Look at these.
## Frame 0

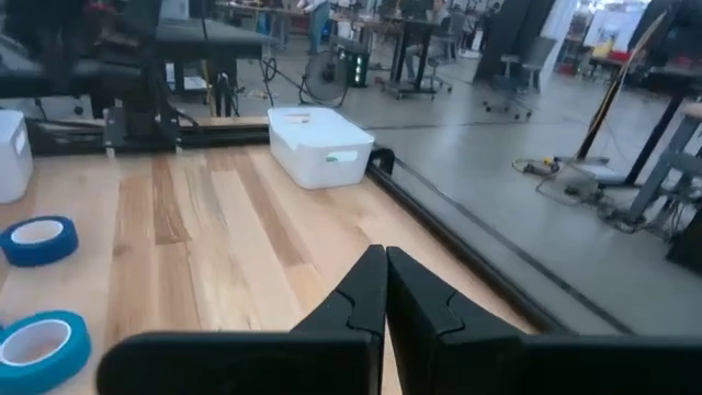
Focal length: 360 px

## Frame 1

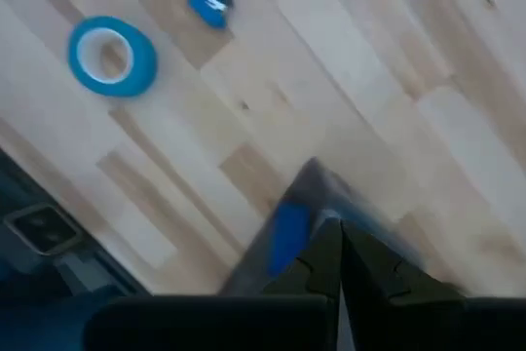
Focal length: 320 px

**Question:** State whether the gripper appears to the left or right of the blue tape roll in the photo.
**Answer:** Right

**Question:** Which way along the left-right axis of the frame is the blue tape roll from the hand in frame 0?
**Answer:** Left

